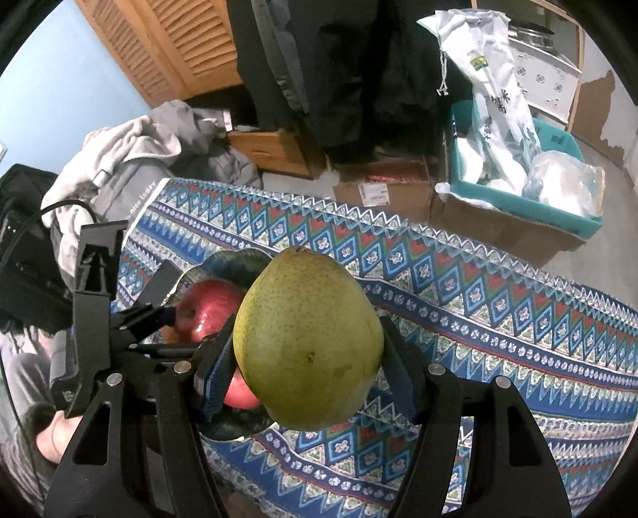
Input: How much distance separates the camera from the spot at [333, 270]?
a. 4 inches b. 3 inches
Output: a.
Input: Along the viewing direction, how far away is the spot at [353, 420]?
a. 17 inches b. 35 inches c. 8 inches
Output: c.
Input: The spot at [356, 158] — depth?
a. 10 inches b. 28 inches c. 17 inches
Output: b.
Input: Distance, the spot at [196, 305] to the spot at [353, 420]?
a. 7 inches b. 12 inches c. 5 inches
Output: a.
